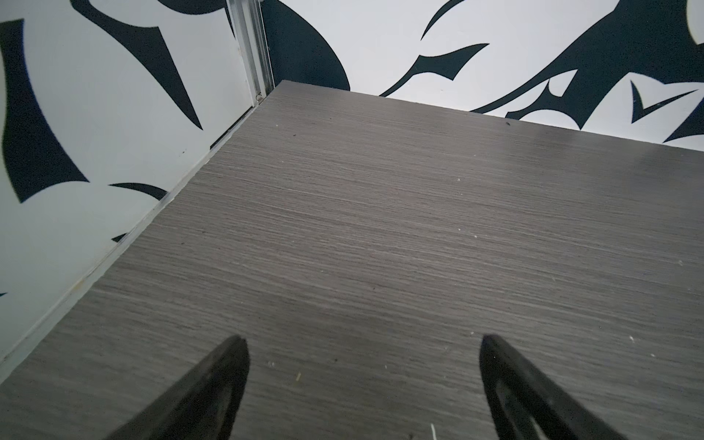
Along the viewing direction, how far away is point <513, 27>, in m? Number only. 0.334
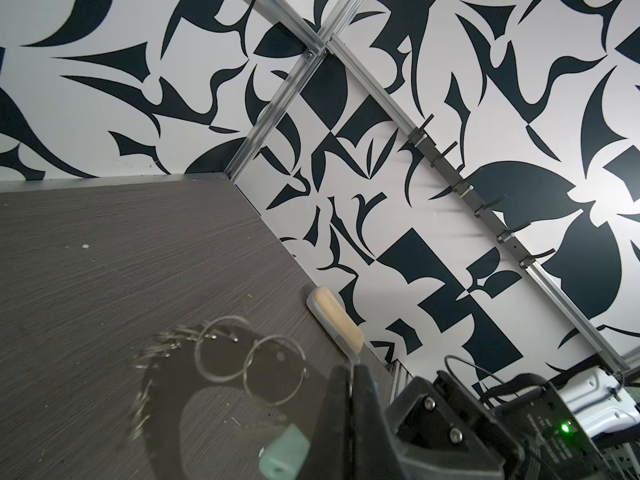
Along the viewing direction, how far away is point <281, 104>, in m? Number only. 0.726
